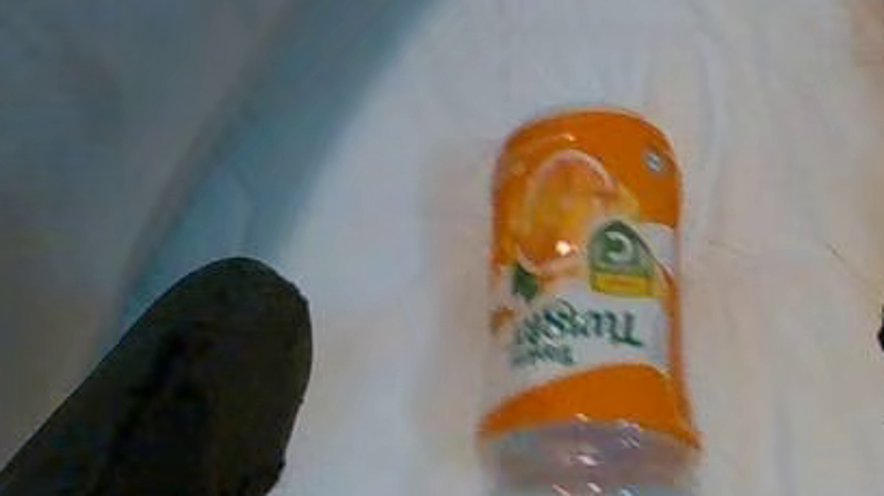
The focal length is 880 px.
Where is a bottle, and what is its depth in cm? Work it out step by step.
Position in the image: (586, 436)
Edges: (479, 433), (696, 433)
Size in pixels = 696 - 479 = 217 px
Real size ≈ 5.1 cm
Depth = focal length * real size / size in pixels = 880 * 5.1 / 217 = 20.7 cm
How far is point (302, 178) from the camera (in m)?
0.283
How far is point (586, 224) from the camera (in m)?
0.225
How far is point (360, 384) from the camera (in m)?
0.245
